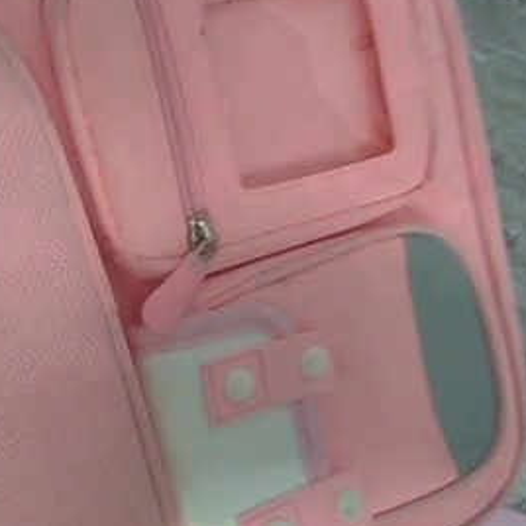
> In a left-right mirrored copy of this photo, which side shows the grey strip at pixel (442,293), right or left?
Left.
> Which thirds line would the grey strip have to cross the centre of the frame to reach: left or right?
Left.
